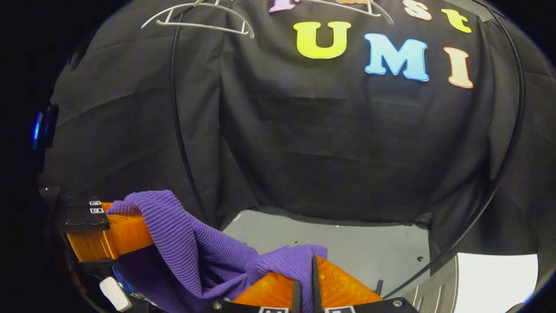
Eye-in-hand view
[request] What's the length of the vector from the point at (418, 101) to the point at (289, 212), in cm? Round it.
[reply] About 113 centimeters, straight-line.
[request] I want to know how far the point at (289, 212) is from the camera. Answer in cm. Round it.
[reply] Roughly 126 centimeters from the viewpoint.
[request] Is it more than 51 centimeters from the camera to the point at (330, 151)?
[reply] yes
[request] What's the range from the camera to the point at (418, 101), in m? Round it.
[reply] Estimated at 0.68 meters.
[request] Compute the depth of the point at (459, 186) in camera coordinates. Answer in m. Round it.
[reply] It's about 0.68 meters away.
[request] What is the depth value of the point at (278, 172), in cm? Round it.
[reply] Close to 114 centimeters.
